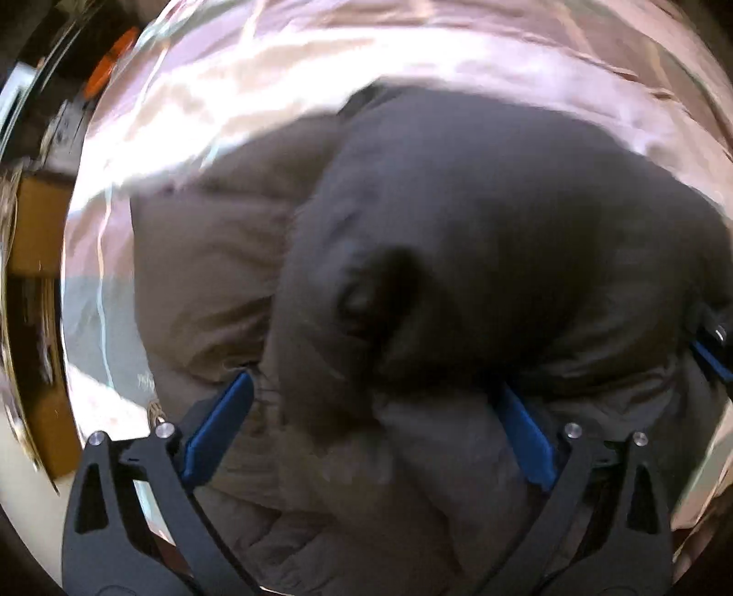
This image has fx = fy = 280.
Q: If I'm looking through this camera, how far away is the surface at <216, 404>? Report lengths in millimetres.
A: 87 millimetres
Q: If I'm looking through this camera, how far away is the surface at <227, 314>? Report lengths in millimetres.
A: 140 millimetres
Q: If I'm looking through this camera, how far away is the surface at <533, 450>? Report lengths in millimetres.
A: 66 millimetres
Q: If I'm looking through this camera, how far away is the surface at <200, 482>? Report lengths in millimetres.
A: 61 millimetres
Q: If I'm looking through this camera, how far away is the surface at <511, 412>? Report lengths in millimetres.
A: 84 millimetres
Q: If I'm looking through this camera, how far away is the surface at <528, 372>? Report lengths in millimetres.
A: 89 millimetres
